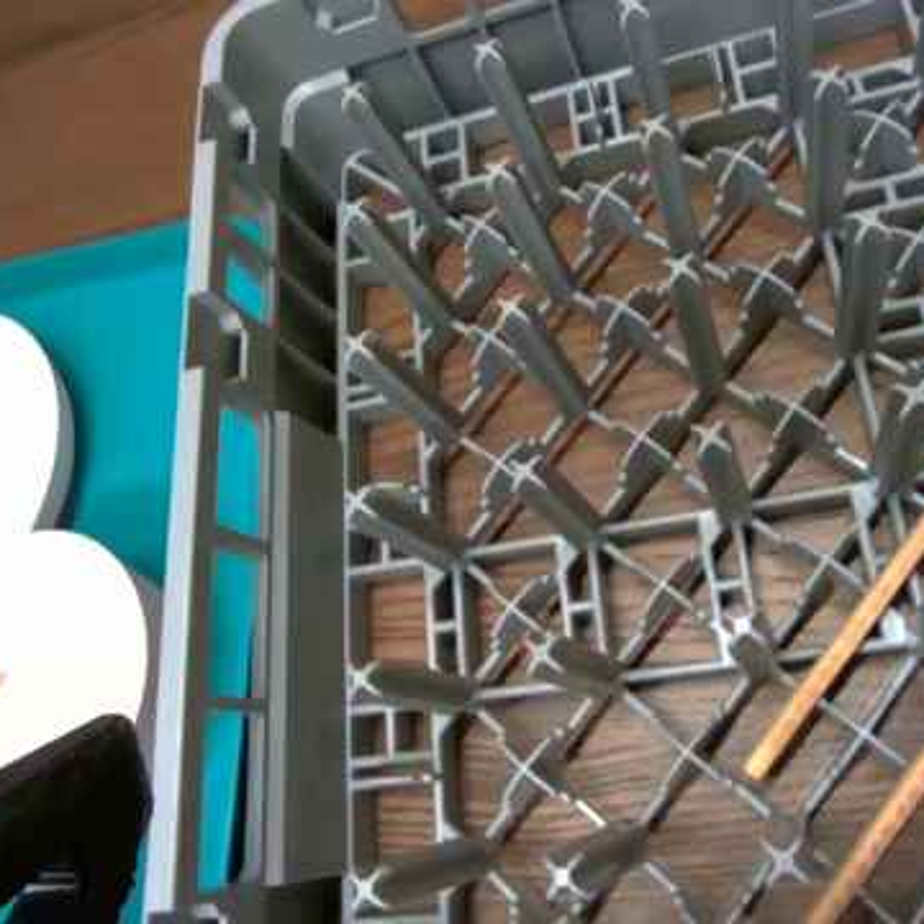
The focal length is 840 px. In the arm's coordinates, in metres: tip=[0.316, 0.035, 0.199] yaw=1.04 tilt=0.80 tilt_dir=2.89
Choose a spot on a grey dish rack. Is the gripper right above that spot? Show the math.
Grey dish rack: pixel (355, 106)
Where the gripper would land: (704, 754)
Gap right in the picture ≈ -0.107 m
Gap up in the picture ≈ 0.225 m
Picture right, in the arm's axes = (cos(yaw), sin(yaw)) = (cos(1.04), sin(1.04)) = (0.506, 0.862)
Picture up, in the arm's axes = (-sin(yaw), cos(yaw)) = (-0.862, 0.506)
Move = gap right * picture right + gap up * picture up = -0.107 * (0.506, 0.862) + 0.225 * (-0.862, 0.506) = (-0.248, 0.022) m
Target = tip + move = (0.316, 0.035) + (-0.248, 0.022) = (0.068, 0.057) m
Length of the move = sqrt((-0.248)^2 + 0.022^2) = 0.249 m
Lined up (within 0.02 m)? 0.249 >= 0.02, so no
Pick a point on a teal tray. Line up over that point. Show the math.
Teal tray: pixel (93, 293)
Where the gripper would land: (704, 754)
Gap right in the picture ≈ -0.310 m
Gap up in the picture ≈ 0.230 m
Picture right, in the arm's axes = (cos(yaw), sin(yaw)) = (cos(1.04), sin(1.04)) = (0.506, 0.862)
Picture up, in the arm's axes = (-sin(yaw), cos(yaw)) = (-0.862, 0.506)
Move = gap right * picture right + gap up * picture up = -0.310 * (0.506, 0.862) + 0.230 * (-0.862, 0.506) = (-0.355, -0.151) m
Target = tip + move = (0.316, 0.035) + (-0.355, -0.151) = (-0.039, -0.116) m
Length of the move = sqrt((-0.355)^2 + (-0.151)^2) = 0.386 m
Lined up before moving (within 0.02 m)? 0.386 >= 0.02, so no
